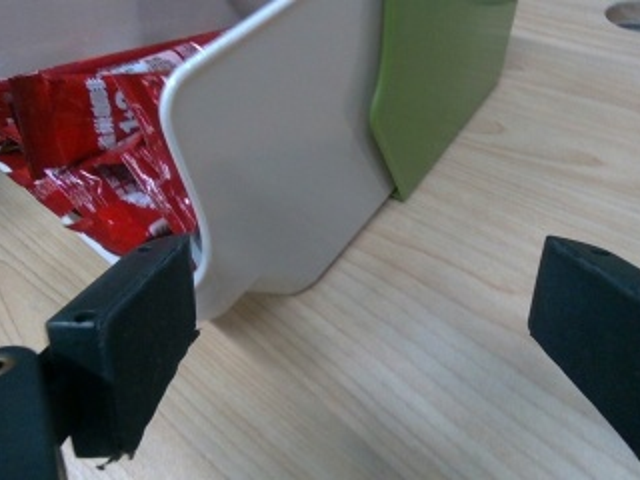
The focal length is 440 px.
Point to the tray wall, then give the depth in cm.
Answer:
(285,151), 12.4 cm

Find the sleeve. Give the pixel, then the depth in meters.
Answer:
[435,81], 0.176 meters

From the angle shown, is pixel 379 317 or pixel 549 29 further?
pixel 549 29

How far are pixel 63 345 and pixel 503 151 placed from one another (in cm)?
22.1

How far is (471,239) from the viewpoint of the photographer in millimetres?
193

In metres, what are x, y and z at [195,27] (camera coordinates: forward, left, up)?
(0.223, 0.065, 0.110)

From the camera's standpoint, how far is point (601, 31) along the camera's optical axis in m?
0.293

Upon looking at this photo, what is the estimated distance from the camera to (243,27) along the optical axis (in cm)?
9.3

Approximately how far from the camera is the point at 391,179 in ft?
0.645

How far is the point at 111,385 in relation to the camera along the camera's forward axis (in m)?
0.063

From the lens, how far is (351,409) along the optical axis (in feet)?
0.497

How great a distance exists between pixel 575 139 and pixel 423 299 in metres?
0.131

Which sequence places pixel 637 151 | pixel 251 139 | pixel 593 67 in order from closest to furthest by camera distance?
pixel 251 139
pixel 637 151
pixel 593 67

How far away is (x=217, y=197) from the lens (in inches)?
4.32

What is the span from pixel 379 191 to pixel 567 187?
93mm

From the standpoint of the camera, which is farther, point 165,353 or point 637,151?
point 637,151

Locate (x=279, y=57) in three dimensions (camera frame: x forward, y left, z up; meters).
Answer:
(0.104, 0.010, 0.044)

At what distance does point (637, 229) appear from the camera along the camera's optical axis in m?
0.187

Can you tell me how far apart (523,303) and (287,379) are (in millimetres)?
96
